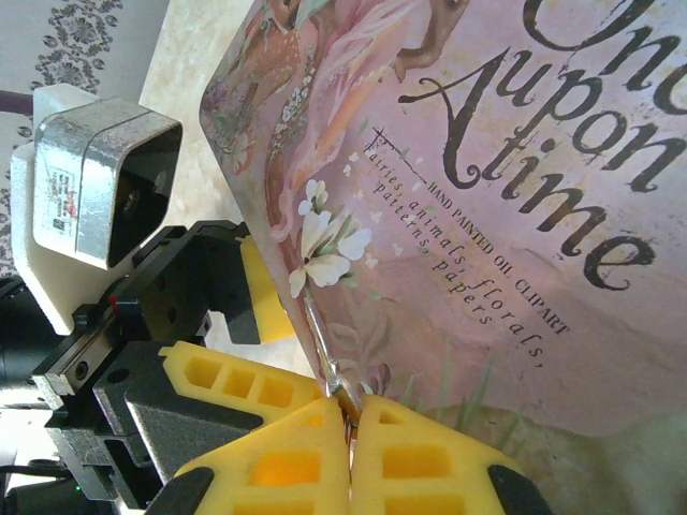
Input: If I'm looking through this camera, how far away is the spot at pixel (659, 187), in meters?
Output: 0.069 m
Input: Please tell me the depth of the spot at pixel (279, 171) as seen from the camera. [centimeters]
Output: 14.6 cm
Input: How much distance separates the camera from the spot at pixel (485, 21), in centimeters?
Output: 9.8 cm
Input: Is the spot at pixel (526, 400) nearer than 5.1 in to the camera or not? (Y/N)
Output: Y
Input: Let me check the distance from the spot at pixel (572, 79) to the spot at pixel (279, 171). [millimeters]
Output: 93 mm
